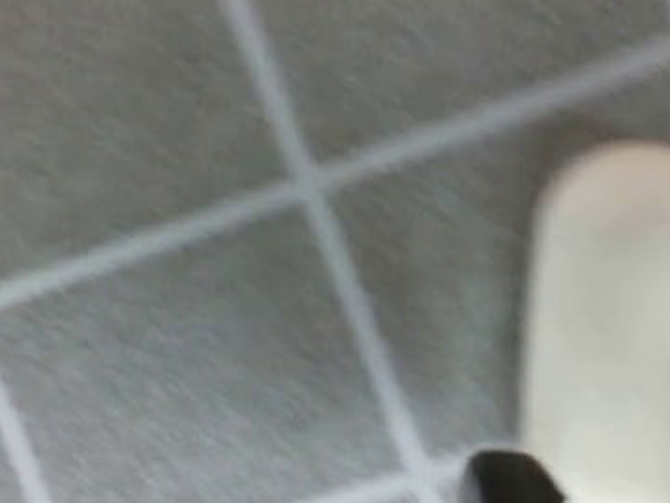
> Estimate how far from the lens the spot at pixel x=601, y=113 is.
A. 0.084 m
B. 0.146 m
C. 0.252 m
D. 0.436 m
B. 0.146 m
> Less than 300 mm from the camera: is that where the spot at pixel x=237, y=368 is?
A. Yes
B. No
A. Yes
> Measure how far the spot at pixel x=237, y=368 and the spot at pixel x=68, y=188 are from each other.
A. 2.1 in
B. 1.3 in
B. 1.3 in
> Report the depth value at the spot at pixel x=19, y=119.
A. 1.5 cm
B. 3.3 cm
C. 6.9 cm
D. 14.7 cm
D. 14.7 cm
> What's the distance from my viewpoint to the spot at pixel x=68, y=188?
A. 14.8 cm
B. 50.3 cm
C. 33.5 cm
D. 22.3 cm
A. 14.8 cm
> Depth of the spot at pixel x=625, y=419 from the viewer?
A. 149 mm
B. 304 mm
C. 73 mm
A. 149 mm
